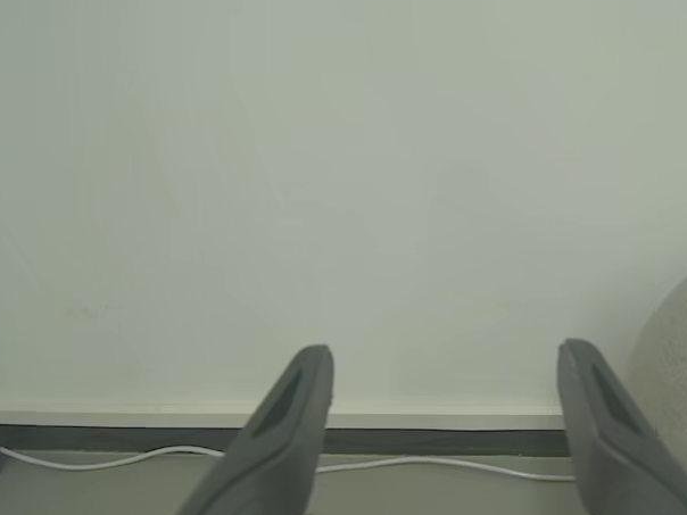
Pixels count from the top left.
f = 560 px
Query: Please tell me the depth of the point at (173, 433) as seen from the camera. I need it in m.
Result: 0.714 m
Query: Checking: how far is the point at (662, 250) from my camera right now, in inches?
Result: 18.5 in
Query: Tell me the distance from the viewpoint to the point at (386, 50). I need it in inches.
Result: 17.7 in
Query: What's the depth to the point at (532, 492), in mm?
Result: 567 mm
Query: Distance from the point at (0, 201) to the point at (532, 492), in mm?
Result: 613 mm
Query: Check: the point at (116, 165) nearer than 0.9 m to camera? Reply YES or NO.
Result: YES
